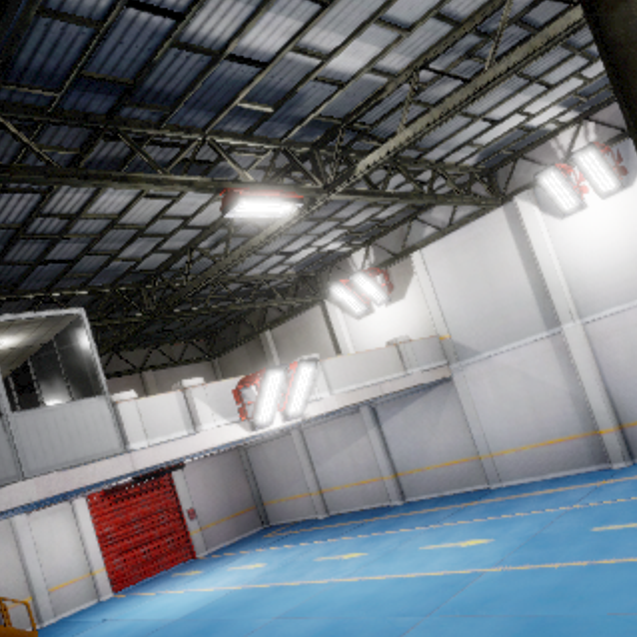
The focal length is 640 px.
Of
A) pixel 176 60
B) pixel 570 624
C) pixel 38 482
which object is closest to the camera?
pixel 570 624

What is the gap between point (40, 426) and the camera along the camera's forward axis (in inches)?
441

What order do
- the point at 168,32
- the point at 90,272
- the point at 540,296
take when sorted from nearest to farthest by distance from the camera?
the point at 168,32 < the point at 90,272 < the point at 540,296

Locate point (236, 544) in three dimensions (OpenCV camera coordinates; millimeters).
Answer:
(-3444, 9463, 25615)

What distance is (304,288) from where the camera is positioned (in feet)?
81.6

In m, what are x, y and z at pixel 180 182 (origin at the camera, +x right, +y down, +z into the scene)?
(-2.33, -2.21, 10.89)

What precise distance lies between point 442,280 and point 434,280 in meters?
0.29

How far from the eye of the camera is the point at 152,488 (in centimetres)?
2497

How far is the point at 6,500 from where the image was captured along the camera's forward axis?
10.3 metres

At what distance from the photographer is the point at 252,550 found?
74.6ft

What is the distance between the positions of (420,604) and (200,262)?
11.7 metres

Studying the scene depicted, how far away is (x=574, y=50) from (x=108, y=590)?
21.6 meters

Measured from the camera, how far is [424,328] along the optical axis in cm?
2154

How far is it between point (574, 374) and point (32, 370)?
14222mm

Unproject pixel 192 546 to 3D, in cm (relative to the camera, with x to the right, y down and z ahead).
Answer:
(-517, 937, 2509)

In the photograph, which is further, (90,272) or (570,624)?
(90,272)

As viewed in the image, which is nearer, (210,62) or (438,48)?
(210,62)

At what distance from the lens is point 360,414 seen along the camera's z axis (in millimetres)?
23730

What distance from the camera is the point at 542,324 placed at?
61.1 ft

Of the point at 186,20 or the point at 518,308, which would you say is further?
the point at 518,308

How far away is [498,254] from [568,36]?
24.0 feet

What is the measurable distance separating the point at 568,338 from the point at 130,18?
45.7ft

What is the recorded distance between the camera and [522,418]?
19.2 meters
